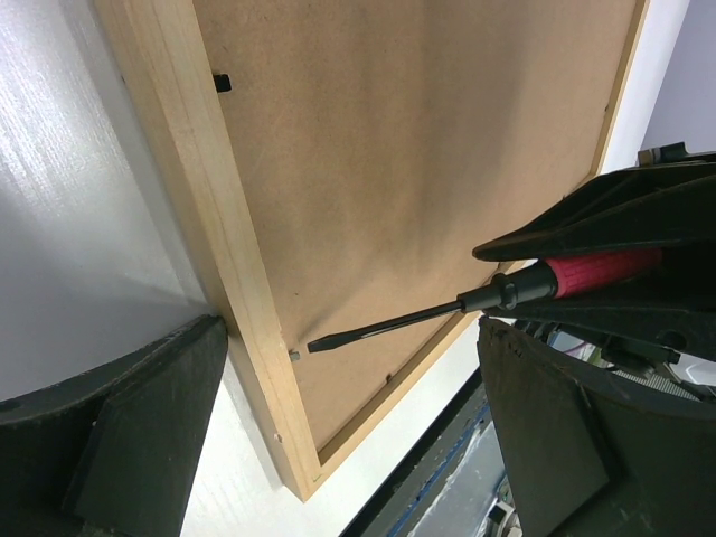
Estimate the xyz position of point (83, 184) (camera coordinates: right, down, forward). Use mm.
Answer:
(-65, -21, 103)

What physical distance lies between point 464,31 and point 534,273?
10.7cm

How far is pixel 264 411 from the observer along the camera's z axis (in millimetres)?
176

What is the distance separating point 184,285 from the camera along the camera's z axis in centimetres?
13.5

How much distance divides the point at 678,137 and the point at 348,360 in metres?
0.706

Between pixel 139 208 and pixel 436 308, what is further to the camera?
pixel 436 308

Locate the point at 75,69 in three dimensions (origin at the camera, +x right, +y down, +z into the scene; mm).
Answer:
(-61, -43, 94)

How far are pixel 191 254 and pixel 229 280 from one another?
0.54 inches

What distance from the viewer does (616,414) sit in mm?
70

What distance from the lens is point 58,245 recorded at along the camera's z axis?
0.341ft

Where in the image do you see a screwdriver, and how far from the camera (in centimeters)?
(448, 308), 18.4 centimeters

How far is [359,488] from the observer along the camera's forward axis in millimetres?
307

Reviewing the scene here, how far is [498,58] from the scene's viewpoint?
215mm

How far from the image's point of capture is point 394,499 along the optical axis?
14.82 inches

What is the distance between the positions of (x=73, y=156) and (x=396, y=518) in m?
0.407

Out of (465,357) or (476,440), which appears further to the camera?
(476,440)

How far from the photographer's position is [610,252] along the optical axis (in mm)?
184

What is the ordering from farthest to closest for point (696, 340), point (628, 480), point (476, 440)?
point (476, 440) > point (696, 340) > point (628, 480)
